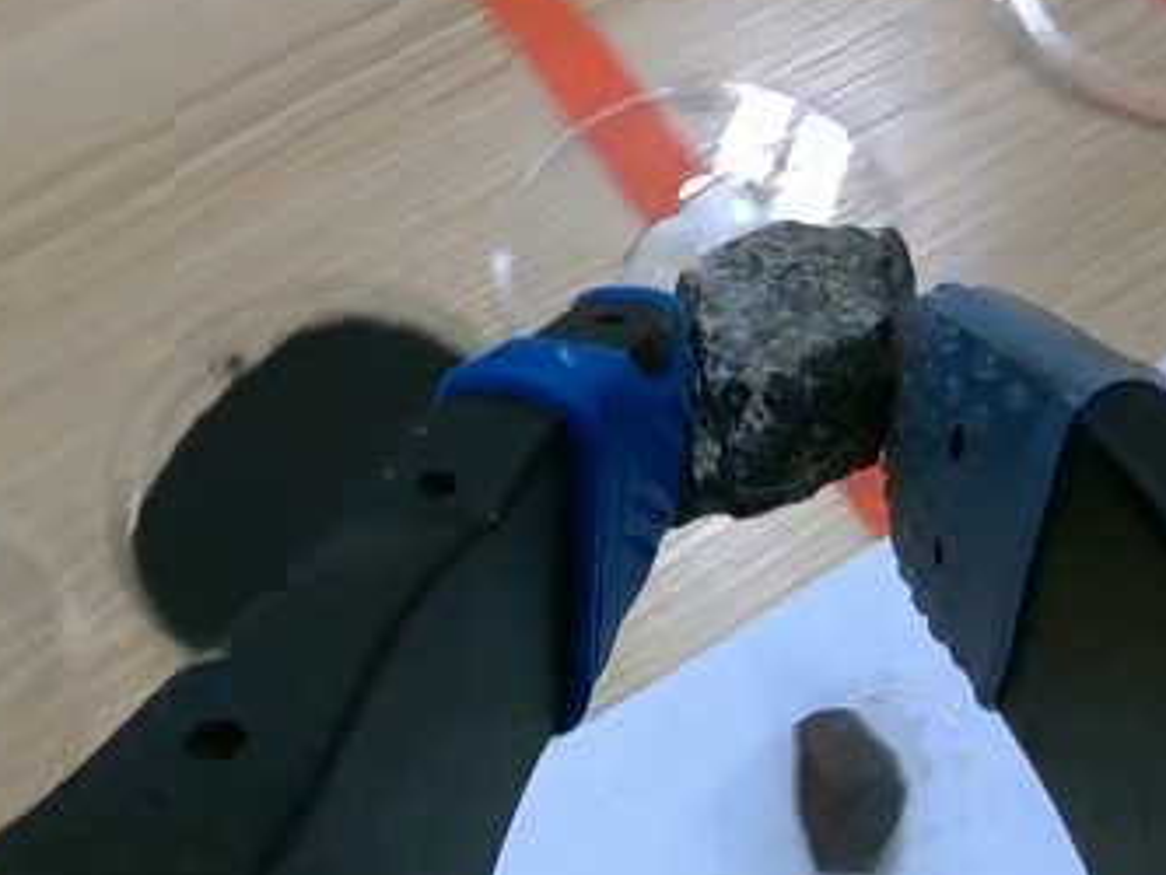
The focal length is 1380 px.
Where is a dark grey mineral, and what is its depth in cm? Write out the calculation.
Pixel: (800, 309)
Opposite edges: (796, 225), (796, 498)
Size in the image = 498 - 225 = 273 px
Actual size: about 3.1 cm
Depth = focal length * actual size / size in the image = 1380 * 3.1 / 273 = 15.7 cm
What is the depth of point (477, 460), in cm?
10.9
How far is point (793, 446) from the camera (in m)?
0.149
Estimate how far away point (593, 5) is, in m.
0.347
